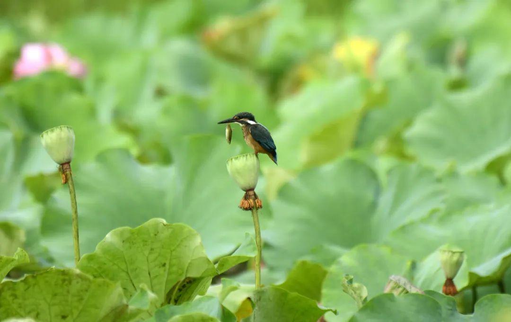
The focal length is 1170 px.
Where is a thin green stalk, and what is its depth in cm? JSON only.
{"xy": [74, 211], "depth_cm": 238.7}
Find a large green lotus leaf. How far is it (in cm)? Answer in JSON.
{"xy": [153, 198], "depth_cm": 303.1}
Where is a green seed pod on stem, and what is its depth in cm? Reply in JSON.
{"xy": [63, 158], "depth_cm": 230.6}
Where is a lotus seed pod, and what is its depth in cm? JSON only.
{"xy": [59, 143], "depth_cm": 229.3}
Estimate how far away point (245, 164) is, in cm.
219.9
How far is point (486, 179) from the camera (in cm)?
323.7
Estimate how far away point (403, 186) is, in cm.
315.1
